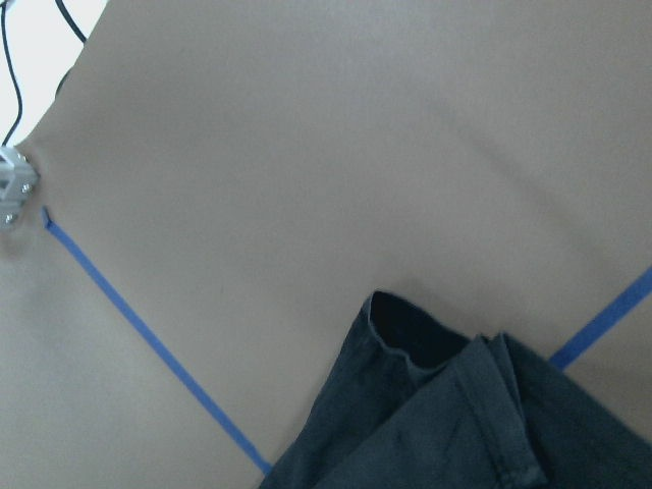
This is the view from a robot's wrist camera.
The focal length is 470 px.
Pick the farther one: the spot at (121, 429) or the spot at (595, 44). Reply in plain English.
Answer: Comparing the spot at (121, 429) with the spot at (595, 44), the object at greater depth is the spot at (121, 429).
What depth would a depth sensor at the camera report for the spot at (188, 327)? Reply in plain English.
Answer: The distance from the camera to the spot at (188, 327) is 35.8 cm.
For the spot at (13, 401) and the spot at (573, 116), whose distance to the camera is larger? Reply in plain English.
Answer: Out of the spot at (13, 401) and the spot at (573, 116), the one further from the camera is the spot at (13, 401).
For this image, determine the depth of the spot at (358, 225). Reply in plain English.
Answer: The camera depth at the spot at (358, 225) is 30.6 cm.
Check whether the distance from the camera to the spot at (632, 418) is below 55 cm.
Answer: yes
